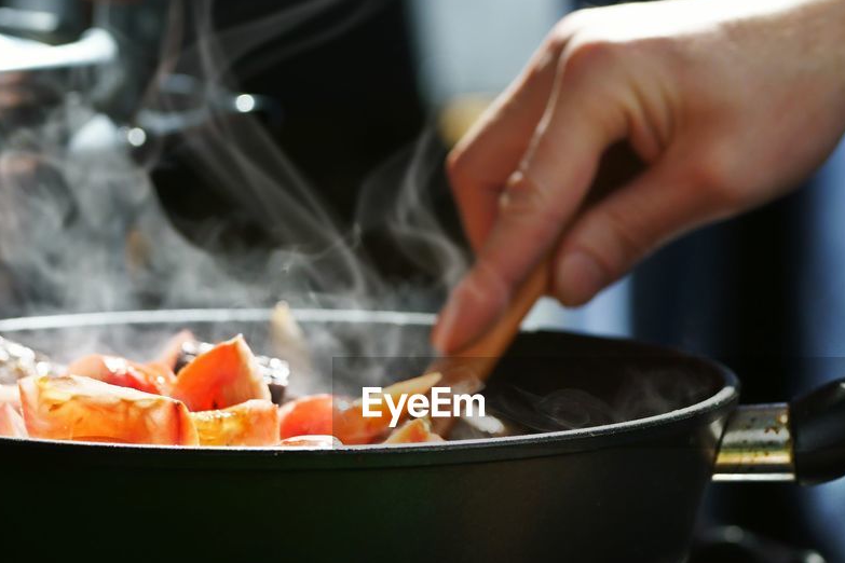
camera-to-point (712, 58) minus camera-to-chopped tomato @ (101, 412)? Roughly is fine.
17 cm
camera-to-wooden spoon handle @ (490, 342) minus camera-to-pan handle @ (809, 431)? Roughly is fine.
10 cm
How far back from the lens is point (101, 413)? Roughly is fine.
52 cm
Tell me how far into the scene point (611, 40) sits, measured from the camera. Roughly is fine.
69 cm
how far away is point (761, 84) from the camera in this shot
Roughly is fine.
70 cm
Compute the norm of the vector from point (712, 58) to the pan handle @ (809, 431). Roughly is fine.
16 cm
